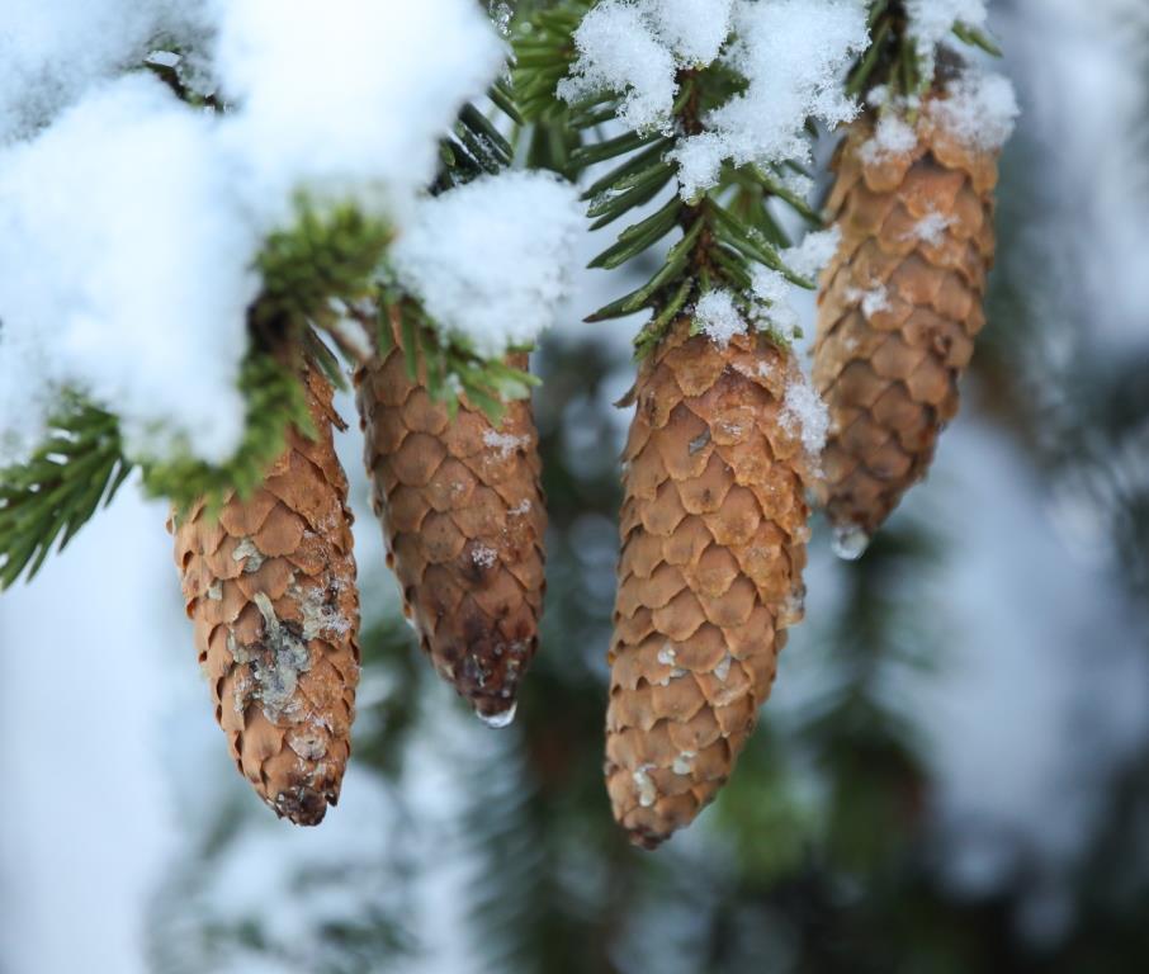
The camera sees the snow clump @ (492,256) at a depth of 369 millimeters.
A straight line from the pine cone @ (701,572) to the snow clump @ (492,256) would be 92 millimeters long.
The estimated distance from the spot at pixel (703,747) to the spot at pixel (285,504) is 108 millimeters.
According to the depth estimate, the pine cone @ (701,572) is 416 millimeters from the camera.
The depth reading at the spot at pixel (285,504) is 399 millimeters.
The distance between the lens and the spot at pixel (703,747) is 415 millimeters.
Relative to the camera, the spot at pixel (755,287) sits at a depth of 425 millimeters.
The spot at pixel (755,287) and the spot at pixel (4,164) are 167 millimeters apart.
